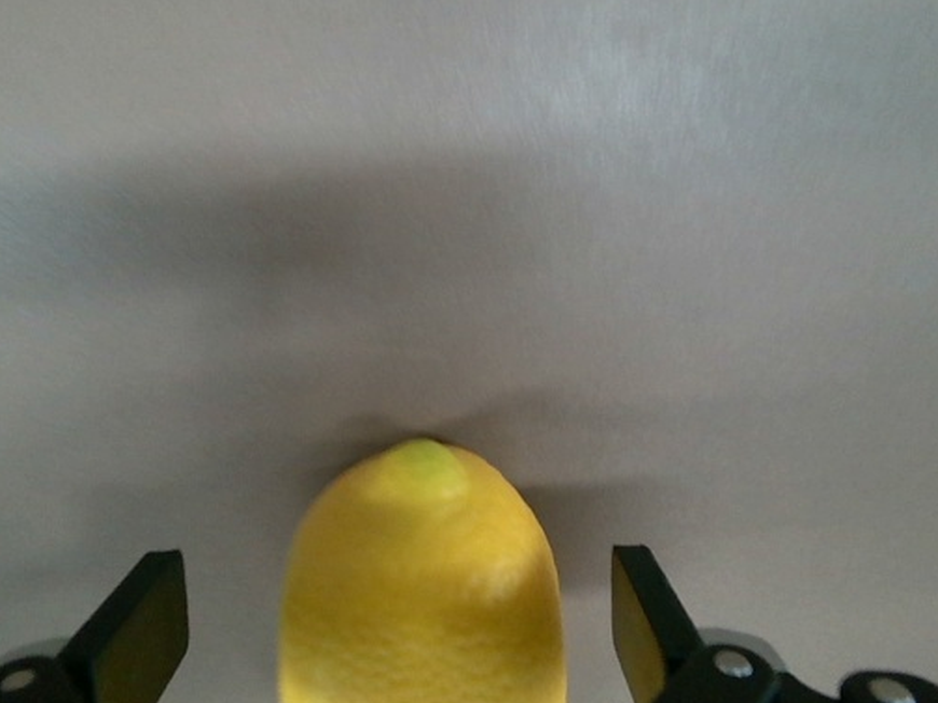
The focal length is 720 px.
Q1. How far is the lemon laterally from where the fingertips are?
A1. Right: 5 mm

Q2. Depth estimate for the lemon, please.
A2. About 133 mm

